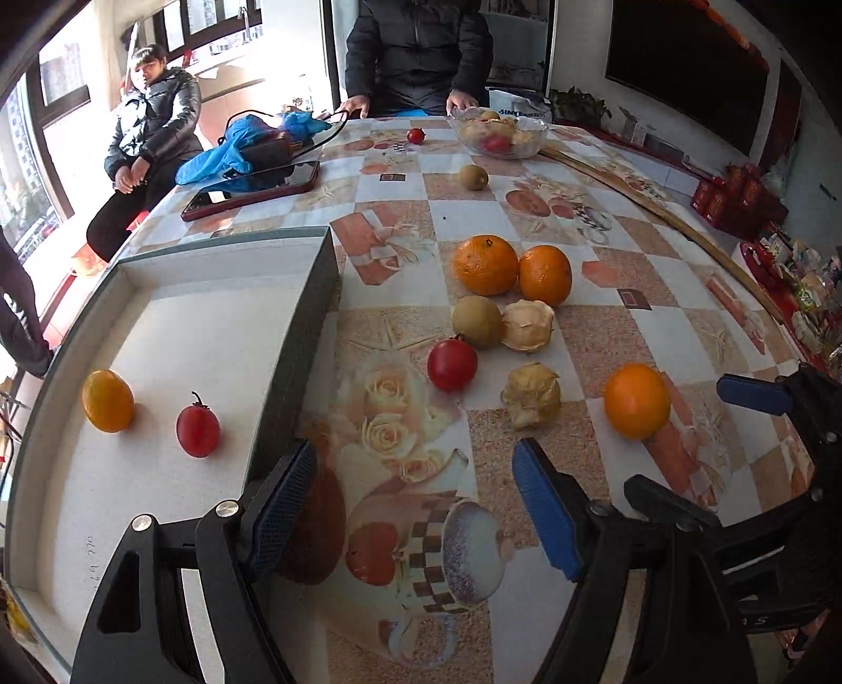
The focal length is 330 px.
Q1. Which is the more distant of the cherry tomato at pixel (451, 362) and the white tray at pixel (185, 319)? Reply in plain English.
A1. The white tray is farther.

Q2. I'd like to know the width of the cherry tomato at pixel (451, 362). In cm, please. Reply in plain English.
A2. I'd estimate 2.4 cm.

Q3. Measure how far the cherry tomato at pixel (451, 362) and the white tray at pixel (185, 319) are from each other. In cm, please. Reply in plain English.
A3. approx 17.8 cm

